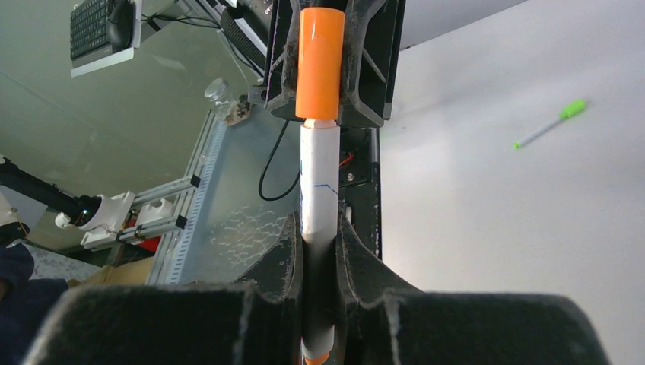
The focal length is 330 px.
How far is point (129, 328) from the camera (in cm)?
3.1
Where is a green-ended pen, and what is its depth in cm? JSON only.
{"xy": [576, 106], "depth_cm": 46.0}
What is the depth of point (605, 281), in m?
0.353
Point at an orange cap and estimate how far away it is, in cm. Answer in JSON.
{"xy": [321, 19], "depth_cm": 9.2}
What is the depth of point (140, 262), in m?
0.915
